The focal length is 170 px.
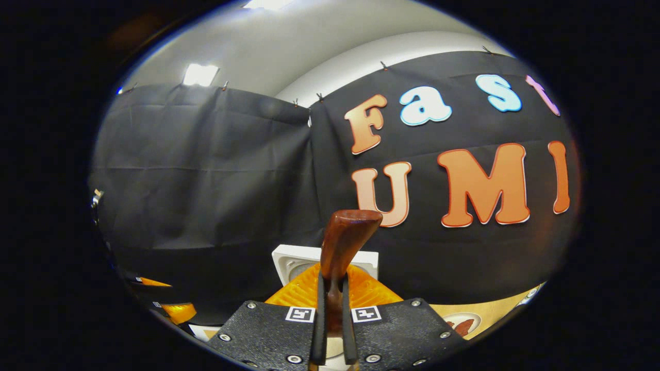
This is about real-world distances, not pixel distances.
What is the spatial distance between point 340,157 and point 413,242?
622 millimetres

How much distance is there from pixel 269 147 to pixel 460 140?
3.203 ft

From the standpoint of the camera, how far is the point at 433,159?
20.60 inches

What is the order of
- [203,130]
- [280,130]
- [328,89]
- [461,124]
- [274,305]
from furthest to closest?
[328,89] → [280,130] → [203,130] → [461,124] → [274,305]

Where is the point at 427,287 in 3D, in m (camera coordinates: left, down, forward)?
(-0.393, 0.458, 0.472)

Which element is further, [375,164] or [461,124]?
[375,164]

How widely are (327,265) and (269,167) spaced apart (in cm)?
89.6

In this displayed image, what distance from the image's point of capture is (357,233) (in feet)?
0.276

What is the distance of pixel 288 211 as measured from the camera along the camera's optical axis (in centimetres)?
94.8

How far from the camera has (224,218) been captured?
0.707 m

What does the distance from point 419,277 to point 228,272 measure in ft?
3.166

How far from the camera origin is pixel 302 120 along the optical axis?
3.733 feet

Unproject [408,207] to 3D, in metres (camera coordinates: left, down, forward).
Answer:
(-0.298, 0.080, 0.588)

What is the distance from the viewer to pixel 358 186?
78.5 centimetres

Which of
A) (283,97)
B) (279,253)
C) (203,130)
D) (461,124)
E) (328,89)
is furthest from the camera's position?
(283,97)

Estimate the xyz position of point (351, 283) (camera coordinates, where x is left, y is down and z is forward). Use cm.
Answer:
(-1.4, 7.7, 10.0)

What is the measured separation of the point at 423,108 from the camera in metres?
0.541

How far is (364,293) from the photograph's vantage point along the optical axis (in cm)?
8.6

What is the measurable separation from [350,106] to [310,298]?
1.003 meters

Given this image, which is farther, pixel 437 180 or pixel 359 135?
pixel 359 135

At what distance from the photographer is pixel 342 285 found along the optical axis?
0.105m

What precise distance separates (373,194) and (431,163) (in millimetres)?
301

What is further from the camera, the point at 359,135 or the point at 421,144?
the point at 359,135
